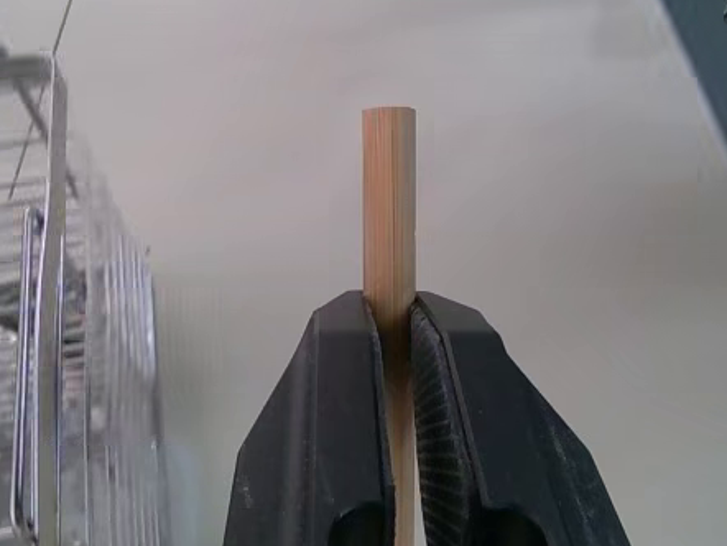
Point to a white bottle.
The camera can't see the white bottle from here.

